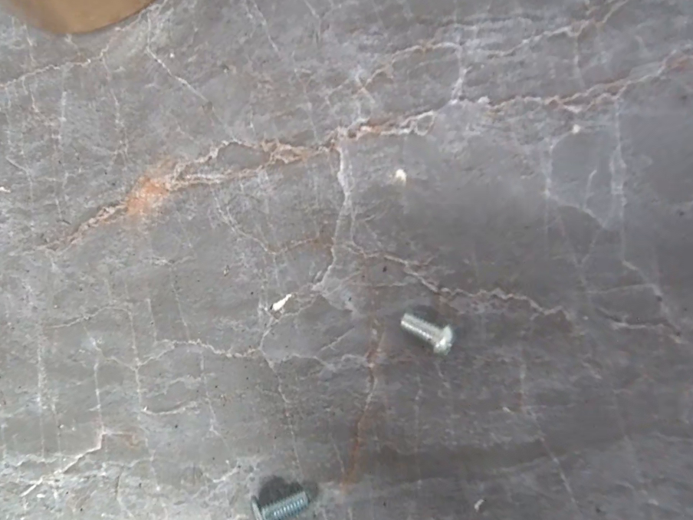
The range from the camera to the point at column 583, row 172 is 15.2 cm.
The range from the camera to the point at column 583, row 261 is 14.8 cm.
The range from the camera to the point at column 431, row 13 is 16.3 cm.
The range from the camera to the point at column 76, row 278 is 15.8 cm.
